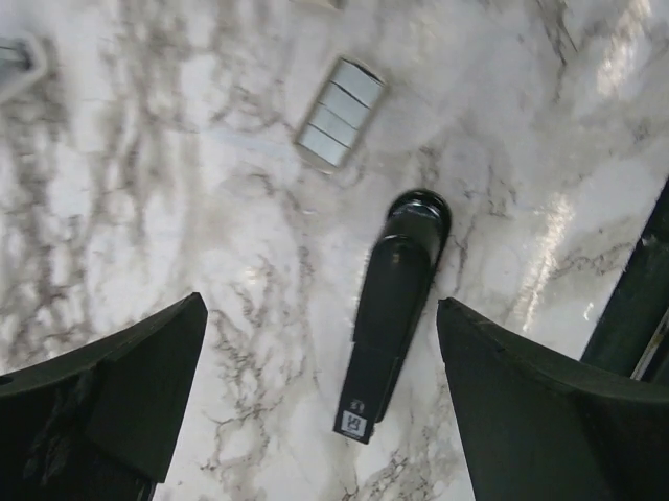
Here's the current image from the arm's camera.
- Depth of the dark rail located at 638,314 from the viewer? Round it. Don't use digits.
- eight inches
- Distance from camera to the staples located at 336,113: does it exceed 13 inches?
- no
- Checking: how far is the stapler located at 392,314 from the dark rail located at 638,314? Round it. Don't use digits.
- five inches
